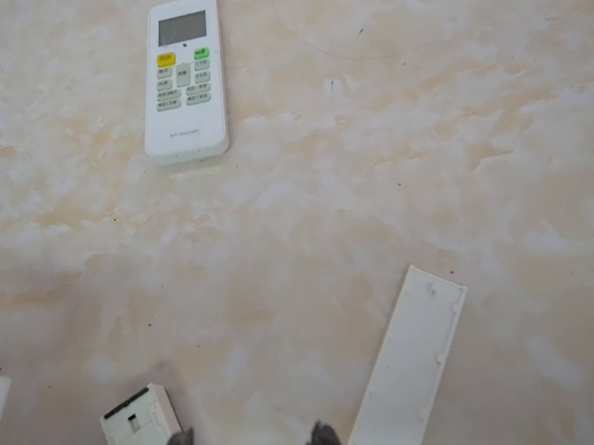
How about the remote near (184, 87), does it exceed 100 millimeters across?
Nope.
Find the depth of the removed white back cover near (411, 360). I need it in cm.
20.8 centimeters.
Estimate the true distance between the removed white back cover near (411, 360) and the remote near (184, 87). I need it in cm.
20.8 centimeters.
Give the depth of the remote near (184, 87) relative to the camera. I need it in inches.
11.3 inches.
